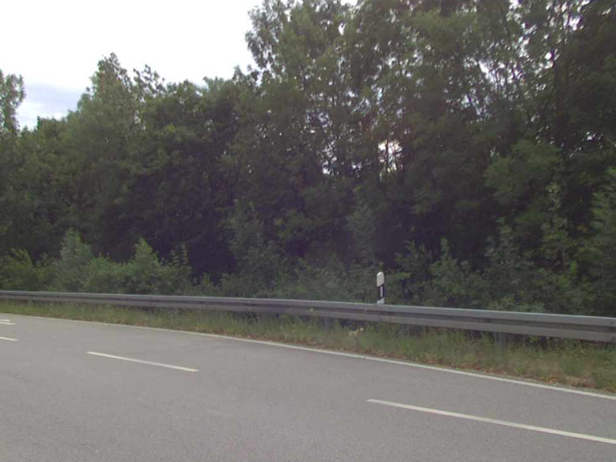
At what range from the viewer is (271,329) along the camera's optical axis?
42.7 feet

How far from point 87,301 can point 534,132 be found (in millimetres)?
13625

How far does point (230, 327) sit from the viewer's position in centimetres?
1385

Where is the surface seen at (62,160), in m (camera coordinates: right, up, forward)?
(-15.60, 4.36, 38.47)

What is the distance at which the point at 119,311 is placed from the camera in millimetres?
17646

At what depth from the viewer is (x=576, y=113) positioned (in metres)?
15.0

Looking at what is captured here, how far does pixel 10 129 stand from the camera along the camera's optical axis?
90.1ft

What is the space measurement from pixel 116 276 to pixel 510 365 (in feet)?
49.1

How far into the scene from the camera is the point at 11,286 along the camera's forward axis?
84.7 ft

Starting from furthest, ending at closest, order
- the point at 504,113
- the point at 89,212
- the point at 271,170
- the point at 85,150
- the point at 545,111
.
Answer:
the point at 89,212
the point at 85,150
the point at 271,170
the point at 545,111
the point at 504,113

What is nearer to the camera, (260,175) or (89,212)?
(260,175)

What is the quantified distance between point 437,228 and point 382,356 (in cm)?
1007

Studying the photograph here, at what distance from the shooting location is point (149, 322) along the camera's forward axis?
16.0 meters

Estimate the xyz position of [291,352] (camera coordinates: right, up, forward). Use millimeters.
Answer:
(-289, -2024, 10616)

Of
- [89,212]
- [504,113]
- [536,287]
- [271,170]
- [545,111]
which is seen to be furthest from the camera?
[89,212]

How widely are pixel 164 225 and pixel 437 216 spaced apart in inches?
585

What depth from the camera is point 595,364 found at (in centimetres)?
831

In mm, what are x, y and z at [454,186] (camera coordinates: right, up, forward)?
(3746, 1098, 16486)

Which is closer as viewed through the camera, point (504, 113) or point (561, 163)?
point (561, 163)

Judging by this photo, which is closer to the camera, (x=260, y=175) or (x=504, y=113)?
(x=504, y=113)

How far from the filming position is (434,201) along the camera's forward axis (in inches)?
660

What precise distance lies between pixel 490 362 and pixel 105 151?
2428 centimetres

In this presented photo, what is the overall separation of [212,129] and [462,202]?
15.4 metres
